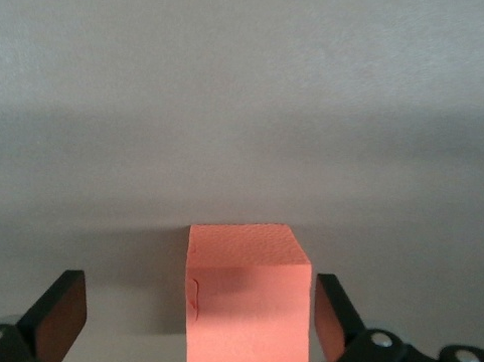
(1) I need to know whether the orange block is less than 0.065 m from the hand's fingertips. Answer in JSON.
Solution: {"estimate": true}
